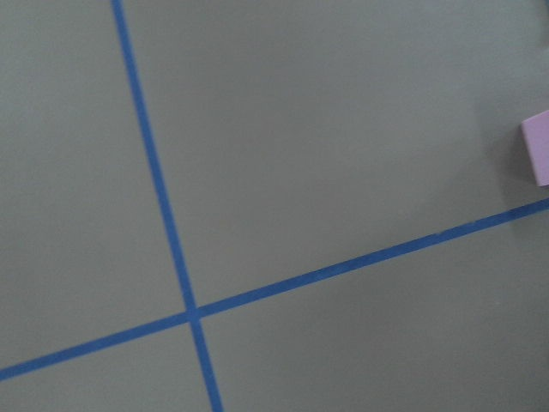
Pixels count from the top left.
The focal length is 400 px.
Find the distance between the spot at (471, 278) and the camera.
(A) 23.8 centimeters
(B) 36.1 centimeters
(B)
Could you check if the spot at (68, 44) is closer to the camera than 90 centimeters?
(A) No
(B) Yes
(B)
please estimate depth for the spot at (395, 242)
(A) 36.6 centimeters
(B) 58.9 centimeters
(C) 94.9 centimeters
(A)
